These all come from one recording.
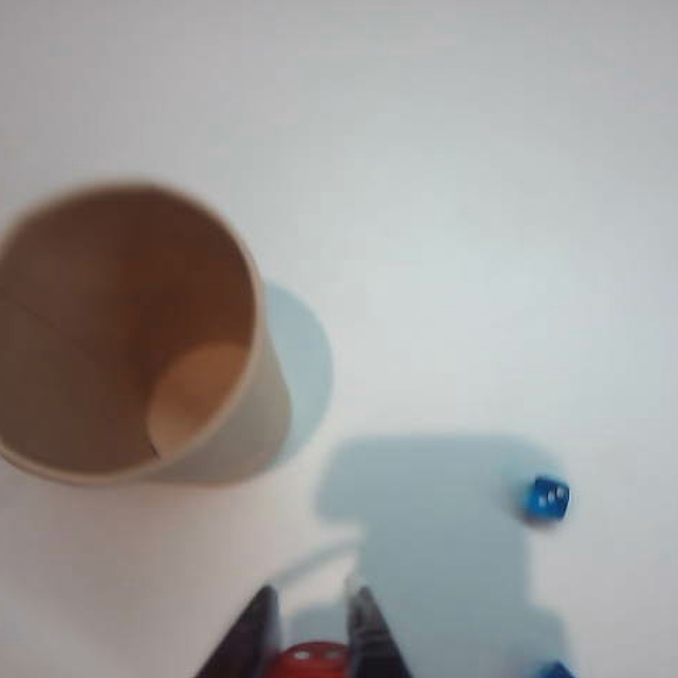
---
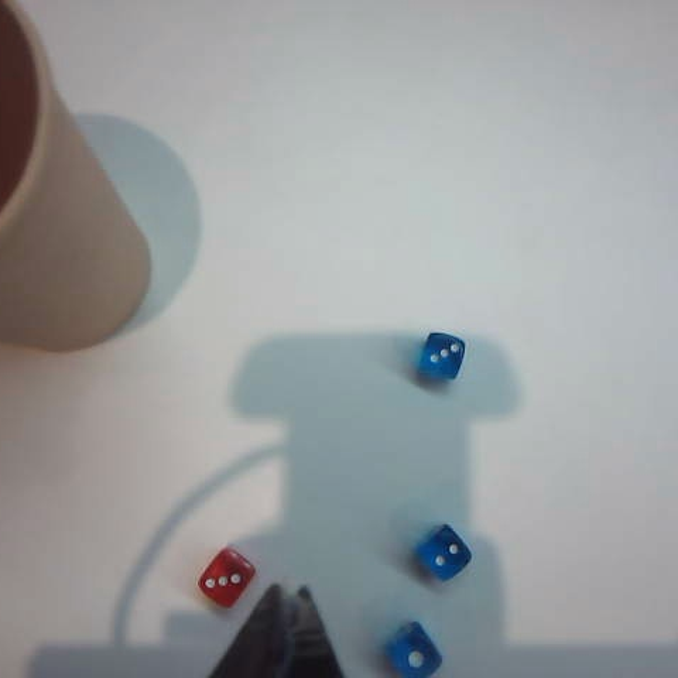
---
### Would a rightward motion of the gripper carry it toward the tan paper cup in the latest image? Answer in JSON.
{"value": false}

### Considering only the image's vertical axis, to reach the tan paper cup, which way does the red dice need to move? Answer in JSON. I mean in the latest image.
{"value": "up"}

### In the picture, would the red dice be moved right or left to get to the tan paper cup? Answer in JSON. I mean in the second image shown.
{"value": "left"}

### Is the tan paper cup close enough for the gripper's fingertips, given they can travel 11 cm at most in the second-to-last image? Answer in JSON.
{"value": false}

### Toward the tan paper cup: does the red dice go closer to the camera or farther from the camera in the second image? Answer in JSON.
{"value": "closer"}

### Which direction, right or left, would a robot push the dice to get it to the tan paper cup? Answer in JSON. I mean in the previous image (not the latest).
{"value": "left"}

